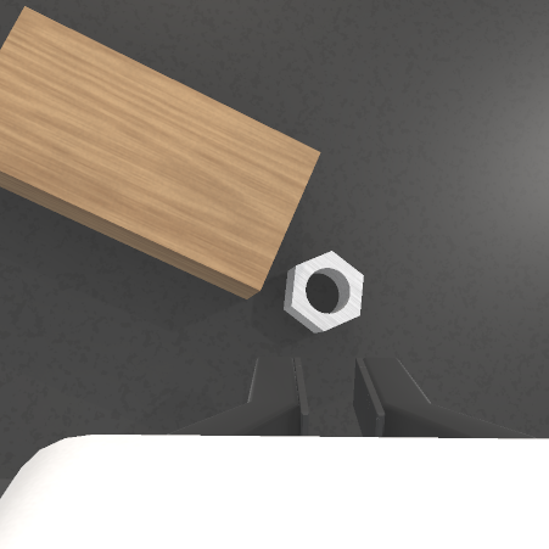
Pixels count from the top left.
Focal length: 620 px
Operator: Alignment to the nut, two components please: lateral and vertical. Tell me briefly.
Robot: Go 0.006 m right and 0.019 m up.
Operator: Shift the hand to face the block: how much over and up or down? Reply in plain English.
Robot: Needs 0.048 m left and 0.055 m up to point at the block.
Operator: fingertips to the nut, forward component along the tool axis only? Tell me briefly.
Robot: Something like 0.025 m.
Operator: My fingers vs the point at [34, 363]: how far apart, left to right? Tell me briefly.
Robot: 0.076 m left, more or less.
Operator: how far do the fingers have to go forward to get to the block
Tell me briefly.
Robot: The block is 0.012 m ahead.
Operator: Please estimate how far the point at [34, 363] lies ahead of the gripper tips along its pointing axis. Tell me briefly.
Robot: Around 0.008 m forward.
